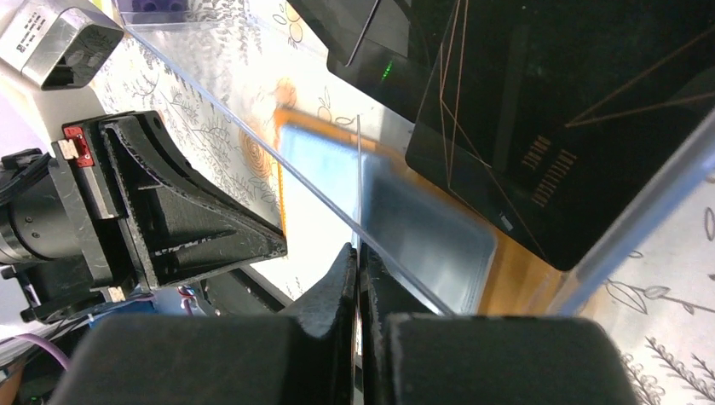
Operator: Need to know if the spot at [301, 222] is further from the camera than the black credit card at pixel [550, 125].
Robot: yes
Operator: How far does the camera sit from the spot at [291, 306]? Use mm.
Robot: 86 millimeters, roughly.
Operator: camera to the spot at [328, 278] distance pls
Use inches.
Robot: 4.2 inches, roughly.
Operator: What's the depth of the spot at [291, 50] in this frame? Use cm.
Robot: 18.4 centimeters or so.
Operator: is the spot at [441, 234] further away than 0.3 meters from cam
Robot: no
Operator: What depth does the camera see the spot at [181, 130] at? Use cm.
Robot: It's 32.9 centimeters away.
